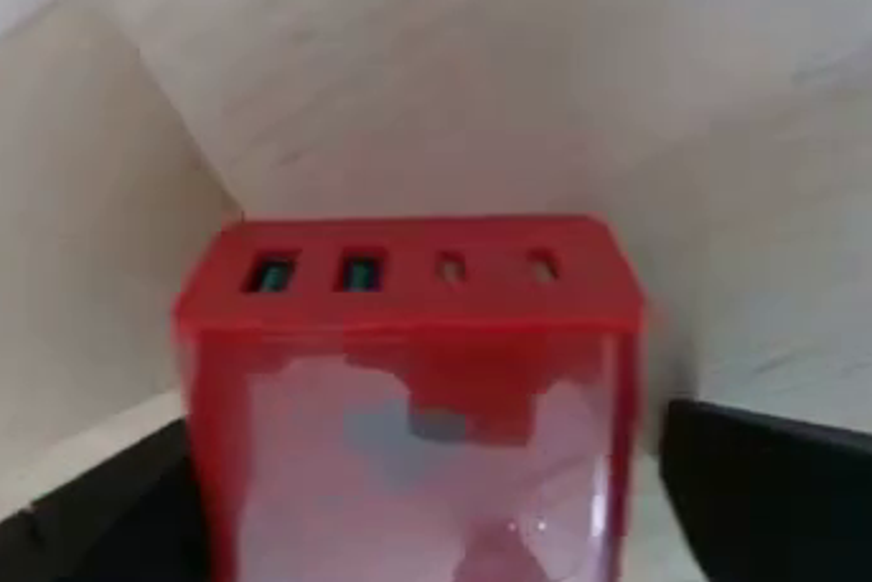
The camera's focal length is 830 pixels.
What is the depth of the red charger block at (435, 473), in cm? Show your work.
Real span ≈ 4.3 cm
Edge pixels: (199, 473), (629, 473)
Span in the image = 629 − 199 = 430 px
Depth = focal length × real span / span in the image = 830 × 4.3 / 430 = 8.3 cm
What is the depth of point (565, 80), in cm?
8.9
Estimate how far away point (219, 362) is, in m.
0.08
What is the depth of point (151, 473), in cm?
8.2
